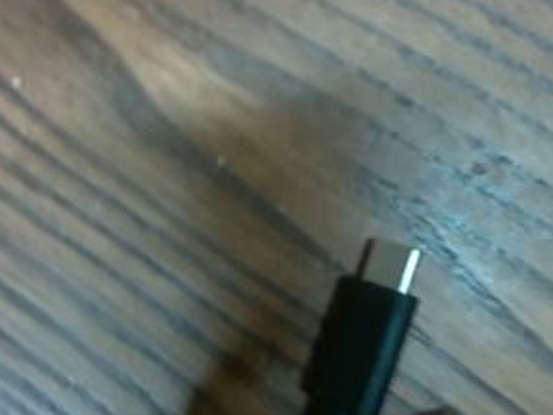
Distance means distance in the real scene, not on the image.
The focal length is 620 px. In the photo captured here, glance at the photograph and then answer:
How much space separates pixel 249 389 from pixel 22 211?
4.6 centimetres

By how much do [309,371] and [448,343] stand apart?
0.078ft

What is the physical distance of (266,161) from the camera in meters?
0.103

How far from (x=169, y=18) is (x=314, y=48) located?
0.079 ft

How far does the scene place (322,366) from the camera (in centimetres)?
10.1

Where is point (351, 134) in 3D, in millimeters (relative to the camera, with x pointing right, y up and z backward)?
(13, 12, -102)

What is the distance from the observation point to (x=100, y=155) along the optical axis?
10.3cm

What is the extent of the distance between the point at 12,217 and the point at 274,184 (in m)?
0.042

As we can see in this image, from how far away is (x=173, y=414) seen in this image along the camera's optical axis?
10.1cm

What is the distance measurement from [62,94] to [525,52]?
0.077 m

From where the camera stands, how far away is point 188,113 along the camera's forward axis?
0.339ft

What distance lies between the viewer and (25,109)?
0.342 feet

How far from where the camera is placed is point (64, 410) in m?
0.102

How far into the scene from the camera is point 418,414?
0.328ft

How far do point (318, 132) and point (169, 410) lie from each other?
0.051 metres

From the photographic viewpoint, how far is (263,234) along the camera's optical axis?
10.2cm

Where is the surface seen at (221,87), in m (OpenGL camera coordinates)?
(-0.009, 0.020, -0.103)

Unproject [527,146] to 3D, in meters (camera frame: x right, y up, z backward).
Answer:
(0.042, 0.010, -0.102)
